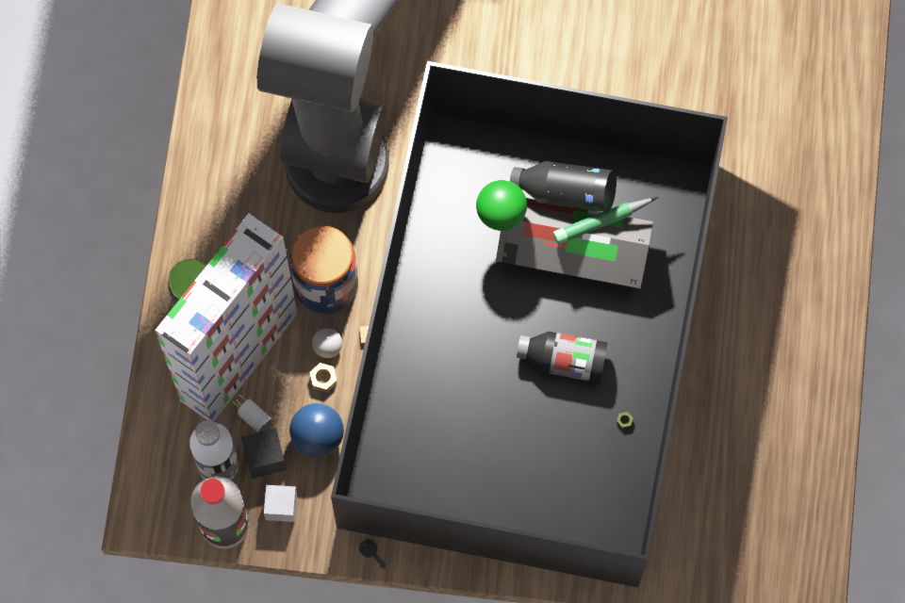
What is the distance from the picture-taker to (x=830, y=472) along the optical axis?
3.417 m

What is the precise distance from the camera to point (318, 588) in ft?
13.586

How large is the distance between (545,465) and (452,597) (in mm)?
773

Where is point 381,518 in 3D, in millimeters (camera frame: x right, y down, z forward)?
(-90, 275, 3289)

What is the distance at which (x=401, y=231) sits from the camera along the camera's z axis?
11.329 feet

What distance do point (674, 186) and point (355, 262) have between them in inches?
18.16

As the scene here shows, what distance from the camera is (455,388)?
3.449 m

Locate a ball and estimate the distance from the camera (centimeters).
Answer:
(327, 343), 343.1 centimeters

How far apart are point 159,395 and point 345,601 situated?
801 millimetres

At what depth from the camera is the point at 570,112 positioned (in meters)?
3.470

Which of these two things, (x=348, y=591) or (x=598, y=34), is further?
(x=348, y=591)

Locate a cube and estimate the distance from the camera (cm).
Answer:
(263, 453), 337.6 cm

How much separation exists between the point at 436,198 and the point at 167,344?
1.713ft

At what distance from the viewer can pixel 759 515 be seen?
11.150 ft

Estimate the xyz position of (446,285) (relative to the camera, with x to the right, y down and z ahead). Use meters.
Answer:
(-0.008, -0.022, 3.494)

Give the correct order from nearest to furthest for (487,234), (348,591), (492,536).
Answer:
(492,536)
(487,234)
(348,591)

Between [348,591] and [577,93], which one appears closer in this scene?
[577,93]

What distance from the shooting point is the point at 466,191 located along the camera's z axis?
3.536 m

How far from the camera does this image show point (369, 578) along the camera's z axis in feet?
11.064
